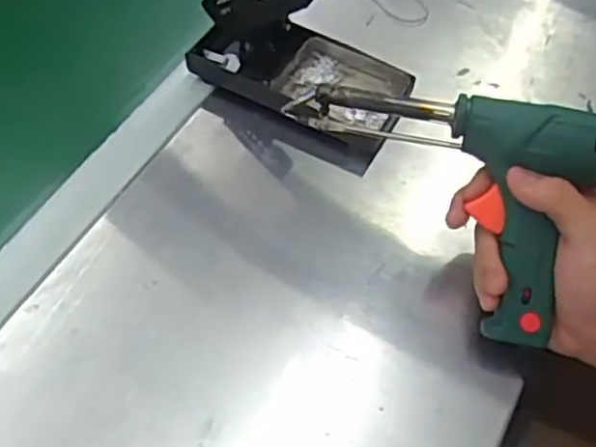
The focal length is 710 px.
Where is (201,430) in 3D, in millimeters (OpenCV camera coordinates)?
(-55, 119, 420)

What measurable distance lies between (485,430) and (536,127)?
180 millimetres

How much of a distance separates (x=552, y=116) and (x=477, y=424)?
0.19m

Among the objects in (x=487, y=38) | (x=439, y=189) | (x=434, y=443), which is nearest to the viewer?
(x=434, y=443)

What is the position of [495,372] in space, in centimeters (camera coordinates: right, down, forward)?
(12.4, 9.4, 45.1)

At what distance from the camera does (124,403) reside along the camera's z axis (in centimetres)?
43.0

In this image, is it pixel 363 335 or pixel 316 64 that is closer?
pixel 363 335

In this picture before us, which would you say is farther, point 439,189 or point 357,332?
point 439,189

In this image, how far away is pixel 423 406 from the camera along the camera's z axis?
43.0 cm

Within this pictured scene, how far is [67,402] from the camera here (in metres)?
0.43

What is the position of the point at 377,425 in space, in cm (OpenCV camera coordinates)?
(4.7, 11.9, 42.5)

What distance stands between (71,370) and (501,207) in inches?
10.82

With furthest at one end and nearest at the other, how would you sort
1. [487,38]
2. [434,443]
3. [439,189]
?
1. [487,38]
2. [439,189]
3. [434,443]

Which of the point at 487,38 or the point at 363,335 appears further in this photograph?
the point at 487,38

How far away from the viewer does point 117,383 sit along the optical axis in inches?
17.12

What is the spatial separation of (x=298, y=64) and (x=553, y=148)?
0.24 metres

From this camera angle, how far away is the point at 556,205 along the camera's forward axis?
39.6 centimetres

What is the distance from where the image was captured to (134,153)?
54.3 centimetres

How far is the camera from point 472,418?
427mm

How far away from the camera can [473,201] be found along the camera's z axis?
1.408 feet

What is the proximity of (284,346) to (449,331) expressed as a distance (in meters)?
0.11

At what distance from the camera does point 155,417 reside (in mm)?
425

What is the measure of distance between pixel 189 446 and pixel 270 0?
0.997ft
